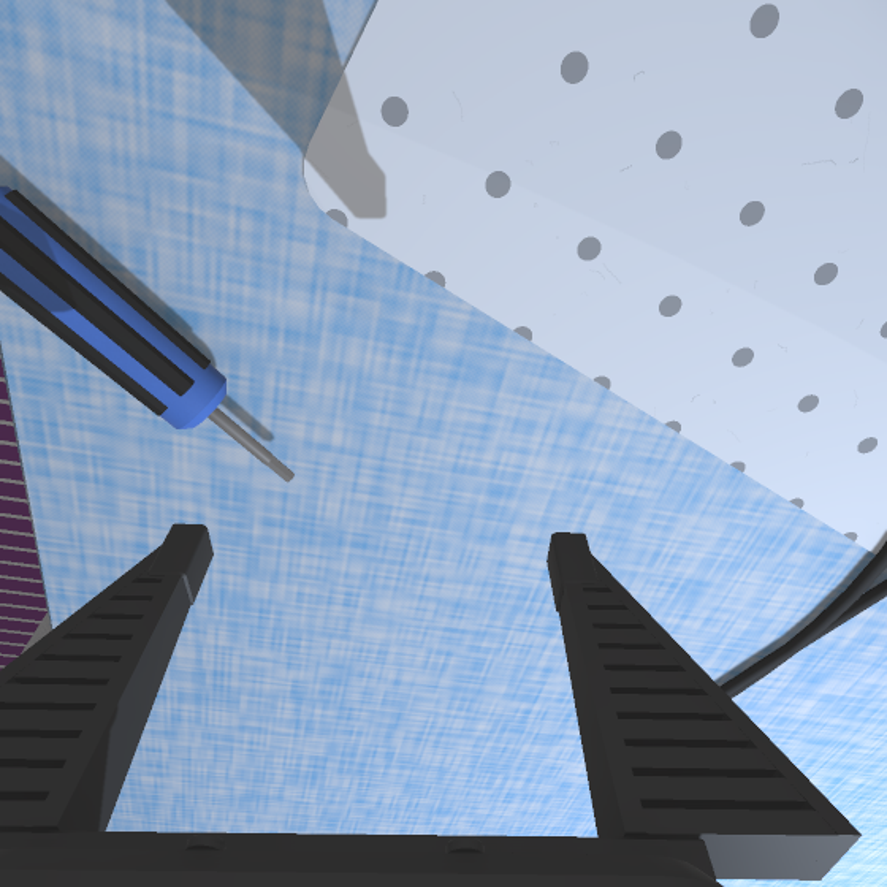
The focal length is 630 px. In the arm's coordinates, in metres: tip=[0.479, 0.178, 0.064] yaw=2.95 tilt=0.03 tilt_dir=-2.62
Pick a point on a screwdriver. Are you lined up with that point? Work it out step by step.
Screwdriver: pixel (111, 323)
Spot straight below the gripper: (392, 394)
Offset right in the image ≈ -0.075 m
Offset up in the image ≈ 0.033 m
Image right, in the arm's axes = (cos(yaw), sin(yaw)) = (cos(2.95), sin(2.95)) = (-0.982, 0.190)
Image up, in the arm's axes = (-sin(yaw), cos(yaw)) = (-0.190, -0.982)
Move = offset right × image right + offset up × image up = -0.075 × (-0.982, 0.190) + 0.033 × (-0.190, -0.982) = (0.067, -0.047) m
Goal = tip + move = (0.479, 0.178) + (0.067, -0.047) = (0.546, 0.131) m
Length of the move = √(0.067² + (-0.047)²) = 0.082 m
Lined up (within 0.02 m)? 0.082 ≥ 0.02, so no
